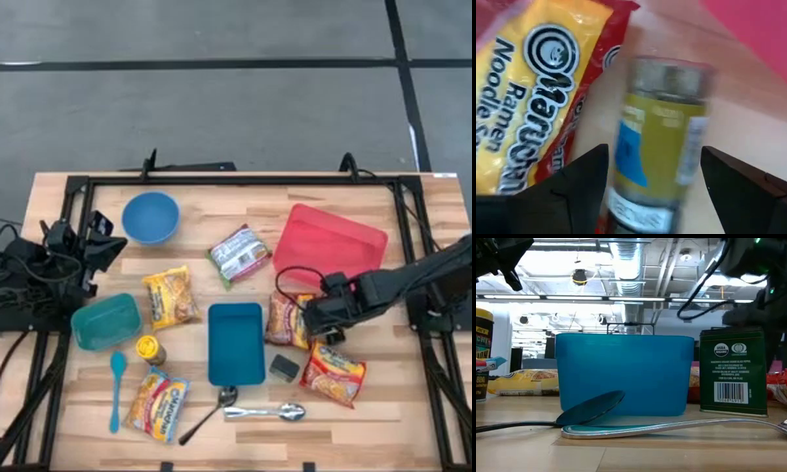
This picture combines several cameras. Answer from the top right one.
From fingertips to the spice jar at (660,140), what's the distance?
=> I estimate 1.4 centimetres.
